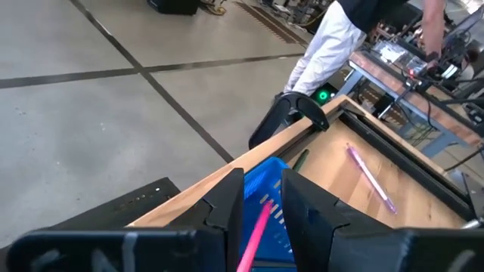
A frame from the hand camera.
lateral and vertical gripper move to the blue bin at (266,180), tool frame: right: 0.01 metres, then down: 0.07 metres
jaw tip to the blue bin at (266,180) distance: 0.14 metres
